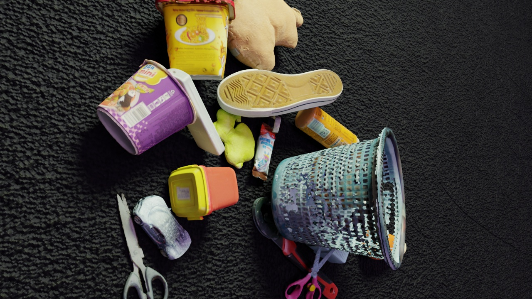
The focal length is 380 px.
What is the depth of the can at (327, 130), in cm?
79.4
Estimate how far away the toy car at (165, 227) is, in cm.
56.4
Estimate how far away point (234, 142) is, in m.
0.65
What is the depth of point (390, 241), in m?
0.84
